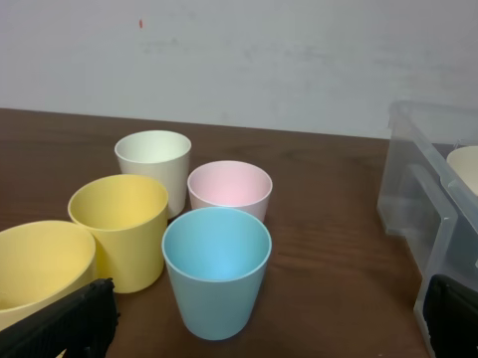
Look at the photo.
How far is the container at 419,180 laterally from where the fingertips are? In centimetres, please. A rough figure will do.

Right 14 cm.

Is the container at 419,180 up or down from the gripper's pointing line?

Down.

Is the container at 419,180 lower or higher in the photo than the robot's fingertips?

Higher.

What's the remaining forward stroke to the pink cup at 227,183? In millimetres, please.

228 mm.

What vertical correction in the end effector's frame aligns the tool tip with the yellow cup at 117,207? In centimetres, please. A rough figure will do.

Down 8 cm.

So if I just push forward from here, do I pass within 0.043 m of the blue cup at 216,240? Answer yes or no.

No.

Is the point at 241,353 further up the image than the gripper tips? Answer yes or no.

No.

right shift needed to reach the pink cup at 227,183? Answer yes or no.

No.

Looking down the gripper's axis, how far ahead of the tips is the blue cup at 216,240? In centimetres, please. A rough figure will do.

15 cm.

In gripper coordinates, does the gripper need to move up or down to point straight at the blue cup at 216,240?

Down.

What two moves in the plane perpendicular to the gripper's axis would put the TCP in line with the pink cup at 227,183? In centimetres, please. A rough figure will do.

Left 4 cm, down 8 cm.

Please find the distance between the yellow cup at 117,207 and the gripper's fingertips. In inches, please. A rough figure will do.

10 in.

